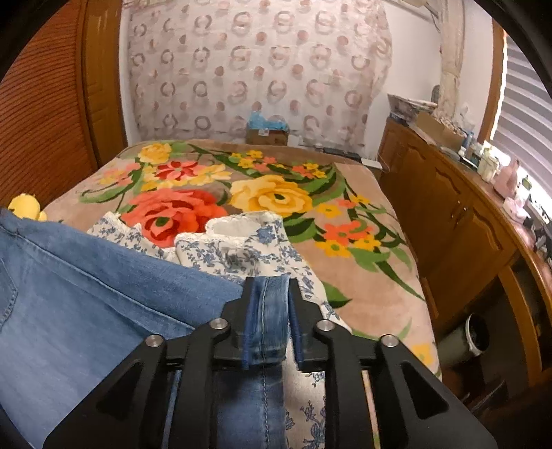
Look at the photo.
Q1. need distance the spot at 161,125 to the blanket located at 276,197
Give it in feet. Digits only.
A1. 5.3

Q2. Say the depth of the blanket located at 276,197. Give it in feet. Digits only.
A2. 2.6

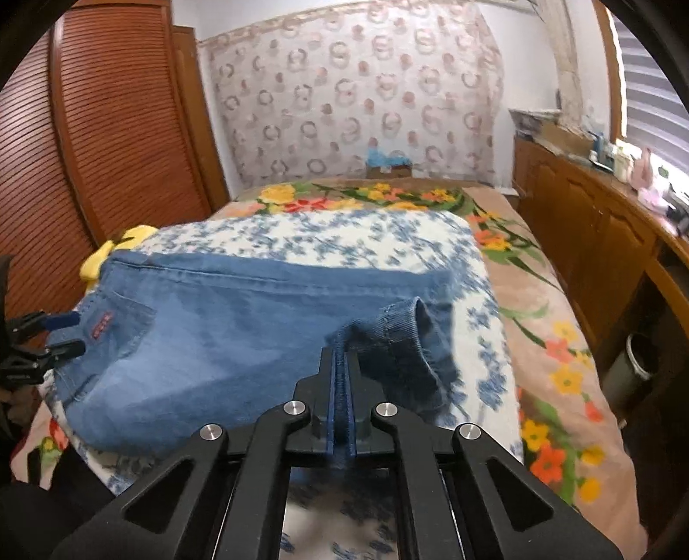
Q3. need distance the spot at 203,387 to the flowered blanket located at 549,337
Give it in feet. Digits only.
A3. 2.2

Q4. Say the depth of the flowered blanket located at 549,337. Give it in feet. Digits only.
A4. 1.6

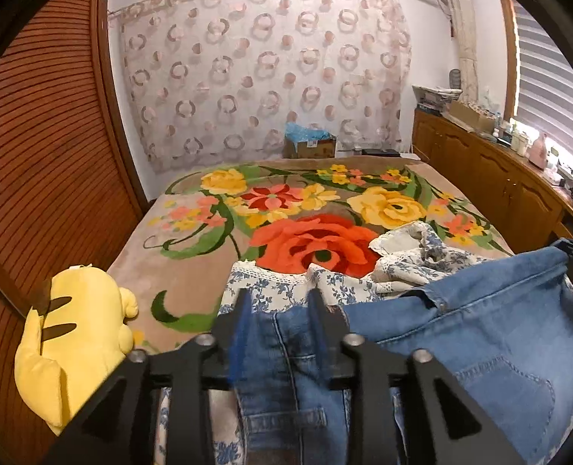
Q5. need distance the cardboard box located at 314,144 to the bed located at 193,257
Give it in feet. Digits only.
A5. 4.1

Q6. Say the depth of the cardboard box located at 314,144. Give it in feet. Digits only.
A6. 5.1

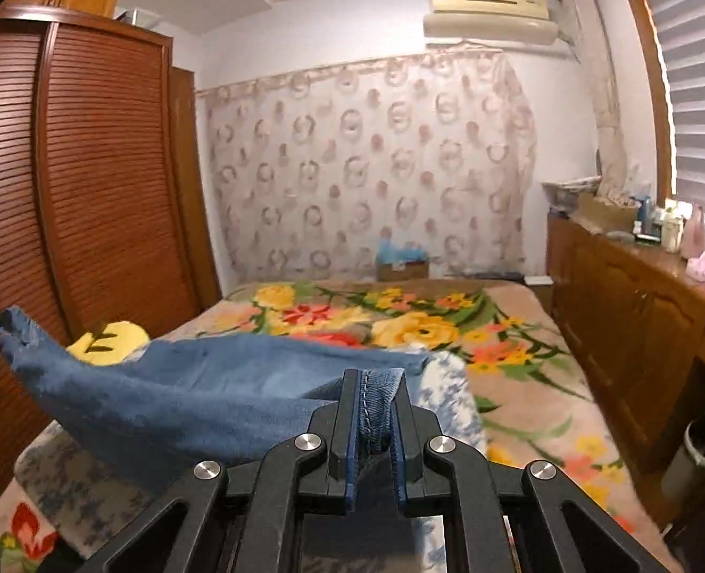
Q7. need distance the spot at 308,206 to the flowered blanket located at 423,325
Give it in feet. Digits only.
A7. 4.5

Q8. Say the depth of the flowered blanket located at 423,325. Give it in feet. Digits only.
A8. 3.9

